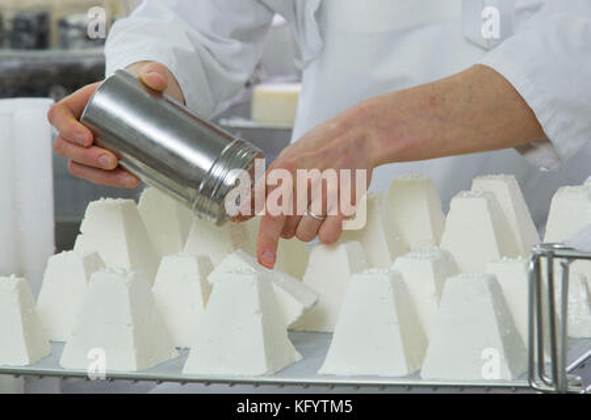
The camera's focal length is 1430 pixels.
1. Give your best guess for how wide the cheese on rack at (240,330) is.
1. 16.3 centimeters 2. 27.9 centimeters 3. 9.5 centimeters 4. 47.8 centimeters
3
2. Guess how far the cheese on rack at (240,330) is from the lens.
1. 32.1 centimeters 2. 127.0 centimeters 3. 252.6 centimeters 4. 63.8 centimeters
2
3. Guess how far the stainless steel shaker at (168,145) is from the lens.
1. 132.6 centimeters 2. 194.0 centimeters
1
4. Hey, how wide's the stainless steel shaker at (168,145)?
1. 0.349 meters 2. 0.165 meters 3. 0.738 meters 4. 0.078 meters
4
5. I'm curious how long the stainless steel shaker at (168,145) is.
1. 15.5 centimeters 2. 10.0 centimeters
1
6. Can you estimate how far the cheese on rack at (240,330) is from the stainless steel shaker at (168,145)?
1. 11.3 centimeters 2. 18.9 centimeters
2
